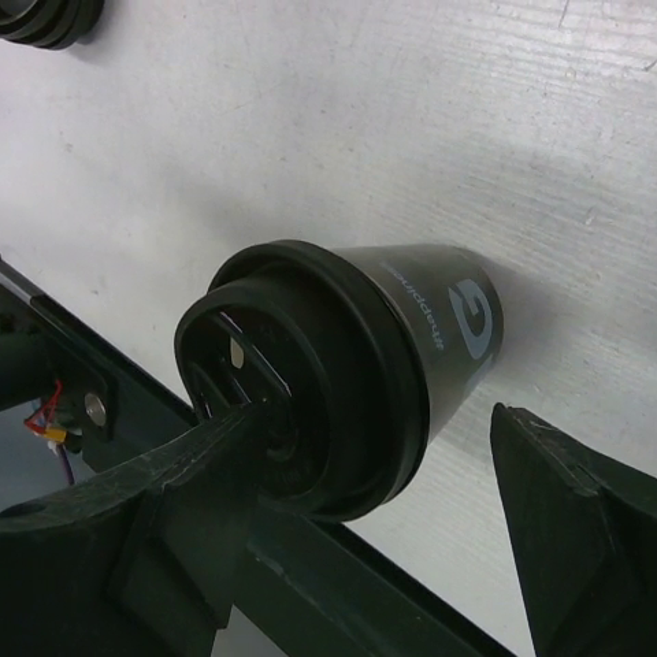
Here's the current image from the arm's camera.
**Quick one: fingertip distance to the black cup near (363, 345)?**
~0.017 m

